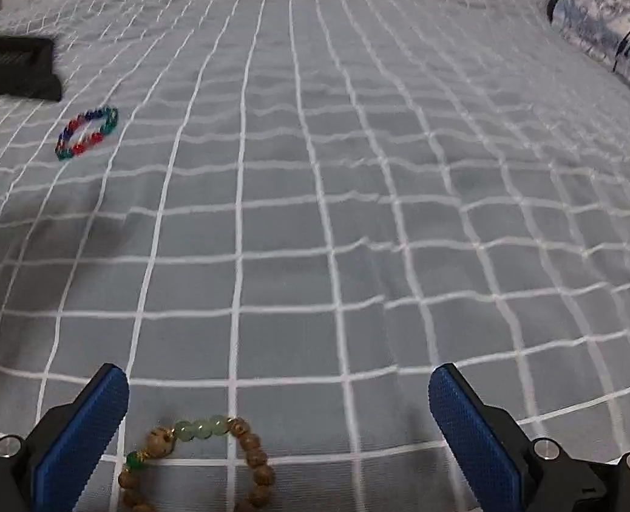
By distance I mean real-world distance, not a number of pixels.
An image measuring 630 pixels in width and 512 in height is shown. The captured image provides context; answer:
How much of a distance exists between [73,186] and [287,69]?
0.237m

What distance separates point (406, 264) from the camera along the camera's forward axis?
20.2 cm

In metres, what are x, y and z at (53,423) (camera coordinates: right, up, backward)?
(-0.063, -0.041, -0.068)

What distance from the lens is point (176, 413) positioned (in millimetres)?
141

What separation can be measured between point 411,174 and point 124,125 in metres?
0.236

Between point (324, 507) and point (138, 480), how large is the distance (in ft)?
0.245

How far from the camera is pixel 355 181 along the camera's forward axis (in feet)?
0.787

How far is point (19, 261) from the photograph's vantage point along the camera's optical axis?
0.187 metres

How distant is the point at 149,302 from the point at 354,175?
0.151 m

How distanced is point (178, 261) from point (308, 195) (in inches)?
3.47

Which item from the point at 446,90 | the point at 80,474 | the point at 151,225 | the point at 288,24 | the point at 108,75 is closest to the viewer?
the point at 80,474

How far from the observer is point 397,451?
0.451 ft

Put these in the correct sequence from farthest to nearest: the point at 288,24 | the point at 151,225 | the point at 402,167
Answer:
the point at 288,24 > the point at 402,167 > the point at 151,225

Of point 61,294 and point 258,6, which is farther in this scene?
point 258,6

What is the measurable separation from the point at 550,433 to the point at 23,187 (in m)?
0.385

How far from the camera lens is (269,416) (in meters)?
0.145

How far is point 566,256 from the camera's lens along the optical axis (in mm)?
212

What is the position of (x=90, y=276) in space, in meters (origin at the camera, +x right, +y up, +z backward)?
(-0.126, -0.011, -0.184)

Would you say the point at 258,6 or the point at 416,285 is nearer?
the point at 416,285

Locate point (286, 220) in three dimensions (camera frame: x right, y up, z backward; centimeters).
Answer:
(-1.7, 2.0, -21.6)

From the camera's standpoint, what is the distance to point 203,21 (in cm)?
50.3

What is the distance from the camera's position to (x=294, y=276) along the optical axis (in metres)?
0.193

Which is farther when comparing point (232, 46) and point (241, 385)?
point (232, 46)
